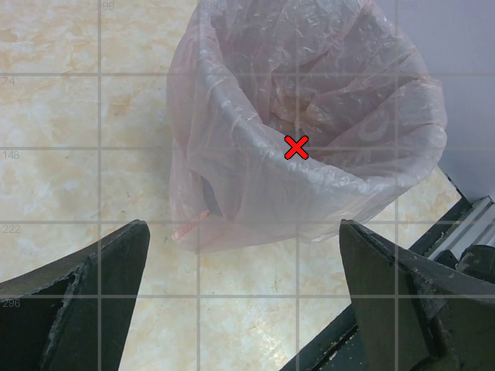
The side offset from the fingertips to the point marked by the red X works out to 0.040 m right.
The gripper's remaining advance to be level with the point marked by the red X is 0.105 m.
